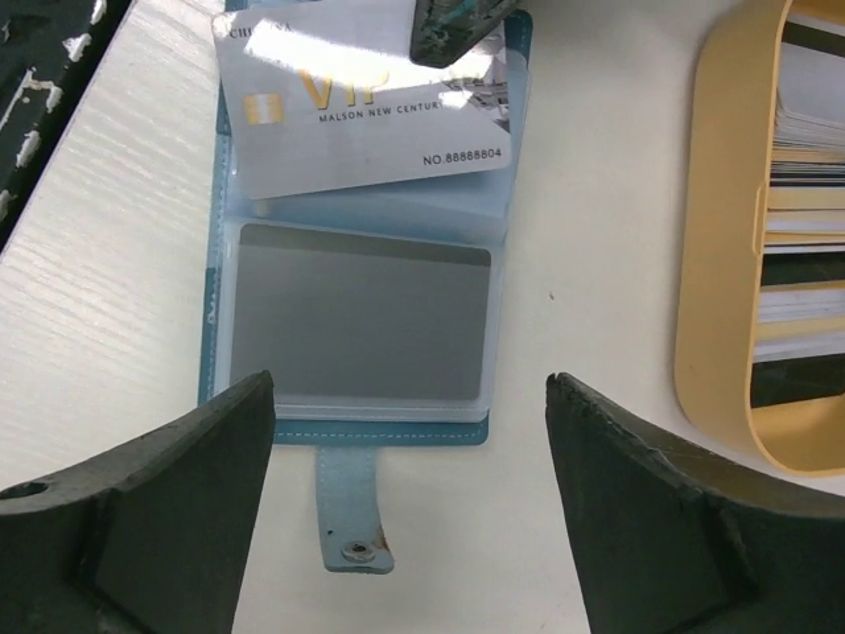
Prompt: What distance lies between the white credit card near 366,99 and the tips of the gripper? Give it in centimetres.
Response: I estimate 9.3 centimetres.

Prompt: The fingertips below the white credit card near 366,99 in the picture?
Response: Yes.

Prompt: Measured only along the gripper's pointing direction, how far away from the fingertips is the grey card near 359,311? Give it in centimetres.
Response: Around 4.1 centimetres forward.

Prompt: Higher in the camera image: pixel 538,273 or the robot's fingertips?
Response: Pixel 538,273 is higher in the camera image.

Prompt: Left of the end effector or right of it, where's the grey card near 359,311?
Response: Left, I think.

